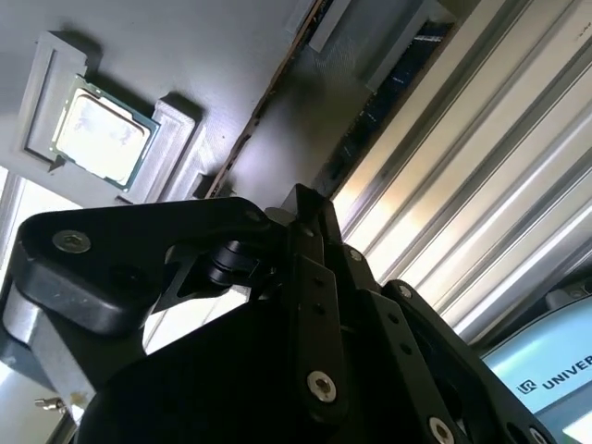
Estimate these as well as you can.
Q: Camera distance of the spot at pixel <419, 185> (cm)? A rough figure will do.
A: 18 cm
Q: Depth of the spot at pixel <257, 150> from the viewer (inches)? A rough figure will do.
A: 7 in
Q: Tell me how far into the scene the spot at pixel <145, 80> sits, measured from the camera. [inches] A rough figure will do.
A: 6 in
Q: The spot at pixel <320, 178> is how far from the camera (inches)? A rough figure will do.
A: 7 in
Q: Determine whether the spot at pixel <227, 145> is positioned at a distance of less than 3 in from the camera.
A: no
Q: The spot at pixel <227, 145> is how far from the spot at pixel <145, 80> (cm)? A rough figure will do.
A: 4 cm
